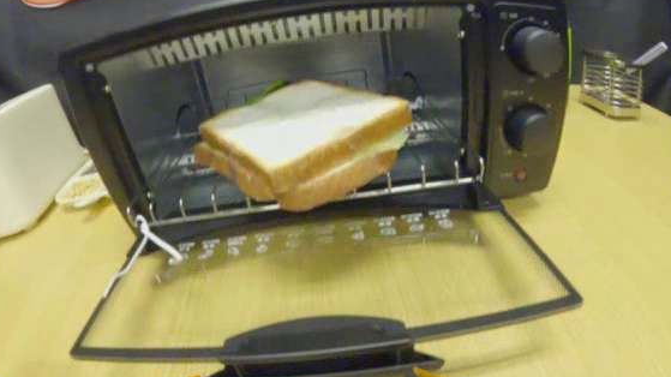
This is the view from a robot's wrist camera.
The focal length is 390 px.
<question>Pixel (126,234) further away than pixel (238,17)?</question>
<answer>yes</answer>
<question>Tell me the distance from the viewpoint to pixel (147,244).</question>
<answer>about 27.3 centimetres</answer>
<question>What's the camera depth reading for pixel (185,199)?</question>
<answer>about 29.5 centimetres</answer>
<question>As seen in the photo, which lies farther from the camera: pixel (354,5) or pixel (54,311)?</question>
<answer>pixel (54,311)</answer>
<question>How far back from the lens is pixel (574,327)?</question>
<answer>about 17.7 centimetres</answer>
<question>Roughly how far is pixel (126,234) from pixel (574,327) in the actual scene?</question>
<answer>about 36.7 centimetres</answer>
